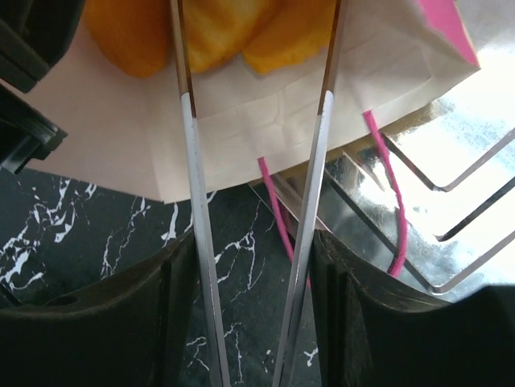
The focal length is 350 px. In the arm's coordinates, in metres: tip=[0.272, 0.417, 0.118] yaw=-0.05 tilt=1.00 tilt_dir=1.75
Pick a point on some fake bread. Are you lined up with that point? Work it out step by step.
Fake bread: pixel (215, 32)
Spot straight below the gripper: (305, 232)
Gap right in the image ≈ -0.039 m
Gap up in the image ≈ 0.120 m
Image right, in the arm's axes = (cos(yaw), sin(yaw)) = (cos(-0.05), sin(-0.05)) = (0.999, -0.050)
Image up, in the arm's axes = (-sin(yaw), cos(yaw)) = (0.050, 0.999)
Move = gap right × image right + gap up × image up = -0.039 × (0.999, -0.050) + 0.120 × (0.050, 0.999) = (-0.033, 0.122) m
New position = tip + move = (0.272, 0.417) + (-0.033, 0.122) = (0.239, 0.539) m
Length of the move = √((-0.033)² + 0.122²) = 0.126 m
Lined up (within 0.02 m)? 0.126 ≥ 0.02, so no
